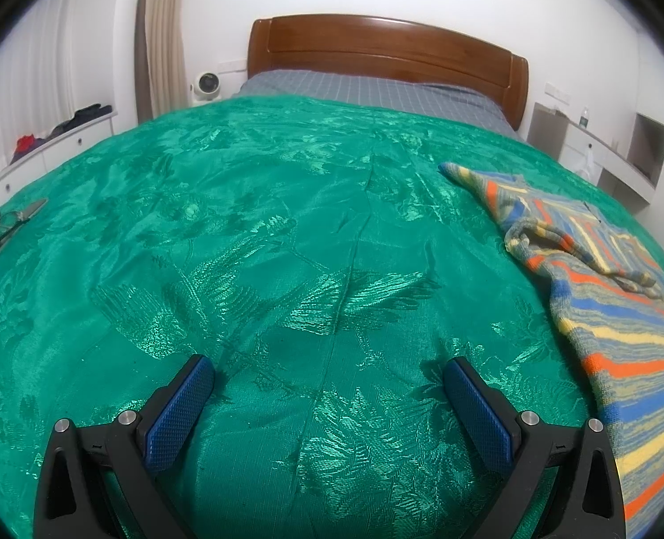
Is the surface at x=450, y=246 farther from the camera than the surface at x=492, y=115?
Answer: no
Could you figure out which of the surface at x=555, y=265 and the surface at x=201, y=430 is farther away?
Answer: the surface at x=555, y=265
If I'm looking through this camera, how far away is the surface at x=355, y=303? A rough figure will do.
Answer: about 107 millimeters
depth of the surface at x=416, y=250
A rough figure will do.
Answer: about 138 millimeters
